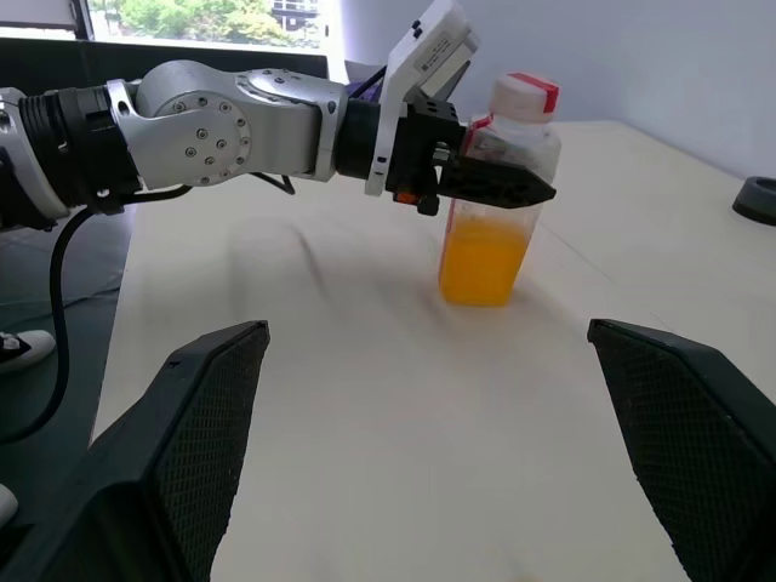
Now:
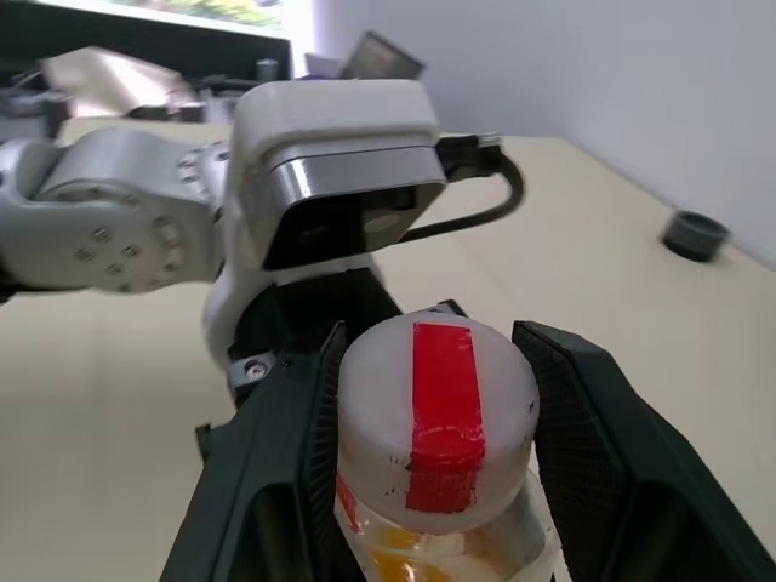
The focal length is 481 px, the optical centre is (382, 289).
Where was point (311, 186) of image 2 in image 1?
moved
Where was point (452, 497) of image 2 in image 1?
moved
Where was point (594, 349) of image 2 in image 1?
on the gripper
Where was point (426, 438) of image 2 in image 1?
moved
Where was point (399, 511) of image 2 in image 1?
moved
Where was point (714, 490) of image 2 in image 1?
on the gripper
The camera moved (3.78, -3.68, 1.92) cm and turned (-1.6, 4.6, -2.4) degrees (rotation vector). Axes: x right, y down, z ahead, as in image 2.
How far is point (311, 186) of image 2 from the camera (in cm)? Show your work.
In image 1: it moved, so can't triangulate
Estimated depth ≈ 9.6 cm
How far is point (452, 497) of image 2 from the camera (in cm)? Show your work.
In image 1: it moved, so can't triangulate
Estimated depth ≈ 8.0 cm
